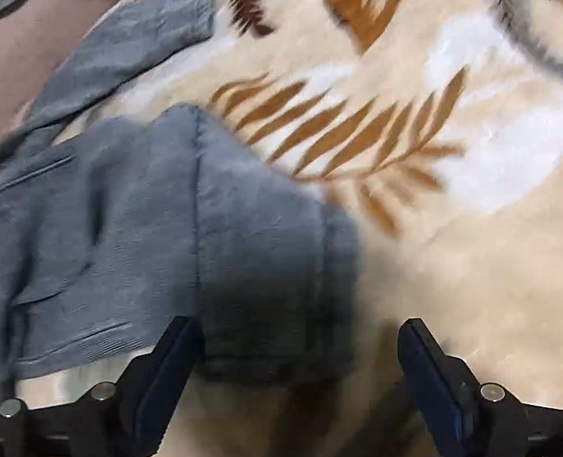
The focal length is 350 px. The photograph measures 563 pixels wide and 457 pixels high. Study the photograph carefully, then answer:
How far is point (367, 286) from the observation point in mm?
141

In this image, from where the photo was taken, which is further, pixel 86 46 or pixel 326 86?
pixel 86 46

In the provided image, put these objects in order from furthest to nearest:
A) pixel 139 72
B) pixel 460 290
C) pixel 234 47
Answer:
pixel 139 72 → pixel 234 47 → pixel 460 290

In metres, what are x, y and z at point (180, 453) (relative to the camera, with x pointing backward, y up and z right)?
(-0.141, -0.110, -0.050)

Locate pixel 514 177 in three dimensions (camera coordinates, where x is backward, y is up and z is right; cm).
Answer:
(-13.3, 2.3, 10.5)

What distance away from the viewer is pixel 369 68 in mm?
184

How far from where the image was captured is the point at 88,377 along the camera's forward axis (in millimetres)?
181

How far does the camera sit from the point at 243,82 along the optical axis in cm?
21.6

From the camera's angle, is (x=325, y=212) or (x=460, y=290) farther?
(x=325, y=212)

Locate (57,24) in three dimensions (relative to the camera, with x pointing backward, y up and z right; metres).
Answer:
(-0.432, 0.346, -0.386)

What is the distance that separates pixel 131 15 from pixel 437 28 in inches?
12.90

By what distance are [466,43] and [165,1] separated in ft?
1.08

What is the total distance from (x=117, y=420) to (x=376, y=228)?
122 millimetres

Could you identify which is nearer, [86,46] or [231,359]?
[231,359]

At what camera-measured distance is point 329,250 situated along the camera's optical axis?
143mm

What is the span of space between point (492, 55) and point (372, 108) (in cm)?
8.3

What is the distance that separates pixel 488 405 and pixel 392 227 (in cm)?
9.2

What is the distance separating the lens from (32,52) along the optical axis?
1.460 feet

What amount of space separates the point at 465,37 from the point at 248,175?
6.09 inches

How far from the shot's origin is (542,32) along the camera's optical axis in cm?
14.8

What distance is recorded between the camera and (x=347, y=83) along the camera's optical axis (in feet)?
0.61

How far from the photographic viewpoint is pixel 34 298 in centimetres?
20.5

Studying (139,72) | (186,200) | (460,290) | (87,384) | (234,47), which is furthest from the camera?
(139,72)
